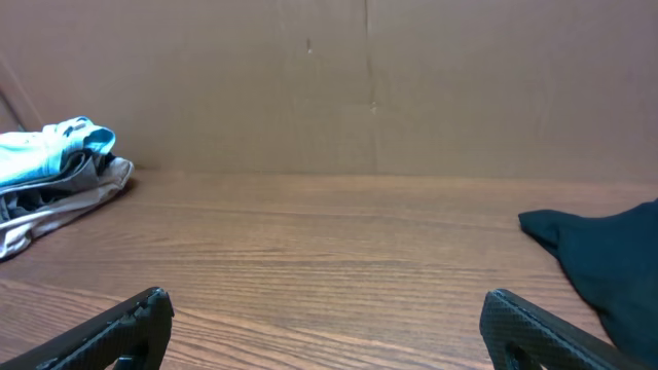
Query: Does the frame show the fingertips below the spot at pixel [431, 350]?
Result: No.
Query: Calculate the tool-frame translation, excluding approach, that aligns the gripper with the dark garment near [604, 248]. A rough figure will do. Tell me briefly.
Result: Go 29cm right and 14cm down.
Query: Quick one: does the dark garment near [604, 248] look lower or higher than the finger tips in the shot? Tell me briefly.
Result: The dark garment near [604, 248] is higher in the shot.
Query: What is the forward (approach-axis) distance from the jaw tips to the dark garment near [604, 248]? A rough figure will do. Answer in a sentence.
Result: Moving straight along its axis, the tool tip reaches the level of the dark garment near [604, 248] after 22cm.
